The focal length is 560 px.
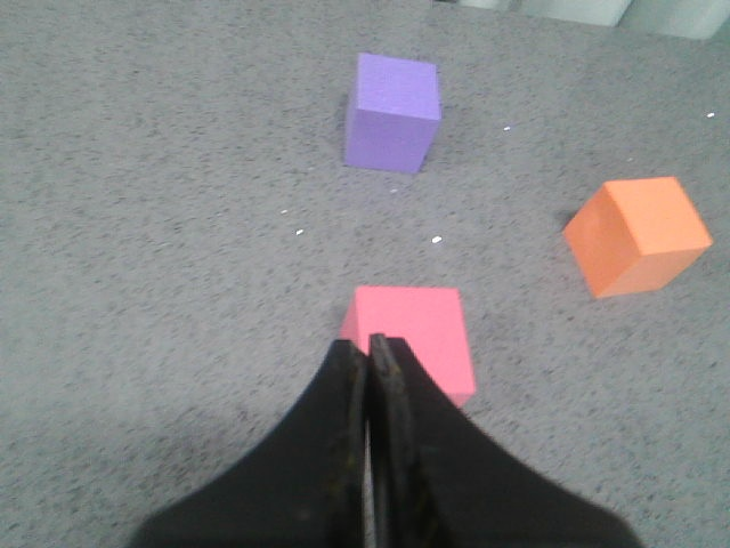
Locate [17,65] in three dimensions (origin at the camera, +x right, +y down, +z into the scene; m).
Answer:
(-0.267, -0.140, 0.432)

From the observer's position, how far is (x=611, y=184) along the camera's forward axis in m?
0.392

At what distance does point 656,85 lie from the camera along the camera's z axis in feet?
1.883

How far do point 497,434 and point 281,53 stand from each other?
35.9 cm

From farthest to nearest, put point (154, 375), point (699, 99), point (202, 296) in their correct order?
point (699, 99)
point (202, 296)
point (154, 375)

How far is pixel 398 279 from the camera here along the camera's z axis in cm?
38.9

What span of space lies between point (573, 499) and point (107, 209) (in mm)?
374

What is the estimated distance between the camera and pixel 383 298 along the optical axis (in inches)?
12.12

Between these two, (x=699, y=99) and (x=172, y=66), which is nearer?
(x=172, y=66)

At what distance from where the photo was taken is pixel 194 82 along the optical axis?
17.97 inches

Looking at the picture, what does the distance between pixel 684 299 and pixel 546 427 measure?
16.7 centimetres

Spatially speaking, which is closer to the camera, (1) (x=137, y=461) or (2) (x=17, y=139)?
(1) (x=137, y=461)

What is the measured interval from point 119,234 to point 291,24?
266 mm

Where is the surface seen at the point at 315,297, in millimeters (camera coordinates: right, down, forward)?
(-34, 32, 370)

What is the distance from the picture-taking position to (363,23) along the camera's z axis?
54.1cm

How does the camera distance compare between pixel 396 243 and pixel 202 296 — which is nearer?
pixel 202 296

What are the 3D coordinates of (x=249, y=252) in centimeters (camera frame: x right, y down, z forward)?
(-7.9, 0.3, 37.9)

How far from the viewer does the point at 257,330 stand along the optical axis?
35.0cm

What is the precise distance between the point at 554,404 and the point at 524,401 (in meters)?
0.021

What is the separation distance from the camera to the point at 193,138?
42.4 centimetres

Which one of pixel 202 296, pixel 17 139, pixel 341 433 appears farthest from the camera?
pixel 17 139

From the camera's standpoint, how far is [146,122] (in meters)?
0.424

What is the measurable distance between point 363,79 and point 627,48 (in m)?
0.353
